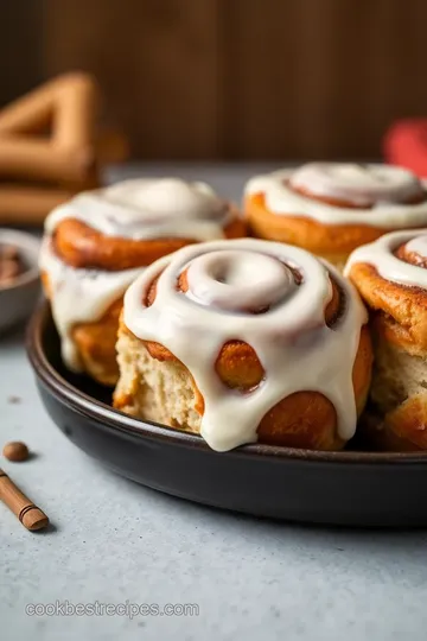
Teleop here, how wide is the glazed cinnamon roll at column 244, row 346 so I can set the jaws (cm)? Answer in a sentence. Measured across, the glazed cinnamon roll at column 244, row 346 comes to 8.3 centimeters.
